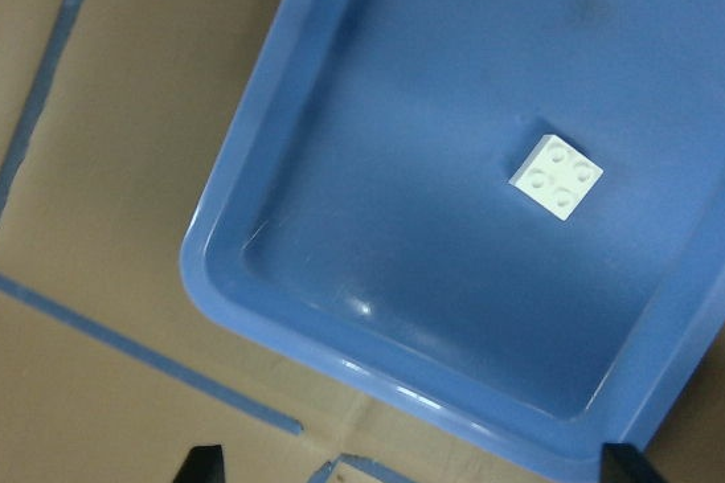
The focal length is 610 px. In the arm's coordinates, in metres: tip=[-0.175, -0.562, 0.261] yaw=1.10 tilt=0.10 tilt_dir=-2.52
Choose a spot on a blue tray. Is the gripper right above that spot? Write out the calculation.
Blue tray: pixel (361, 238)
Going straight down, the gripper lands at: (422, 310)
Gap right in the image ≈ -0.033 m
Gap up in the image ≈ 0.040 m
Image right, in the arm's axes = (cos(yaw), sin(yaw)) = (cos(1.10), sin(1.10)) = (0.454, 0.891)
Image up, in the arm's axes = (-sin(yaw), cos(yaw)) = (-0.891, 0.454)
Move = gap right × image right + gap up × image up = -0.033 × (0.454, 0.891) + 0.040 × (-0.891, 0.454) = (-0.051, -0.011) m
New position = tip + move = (-0.175, -0.562) + (-0.051, -0.011) = (-0.226, -0.573) m
Length of the move = √((-0.051)² + (-0.011)²) = 0.052 m
Lined up (within 0.02 m)? 0.052 ≥ 0.02, so no
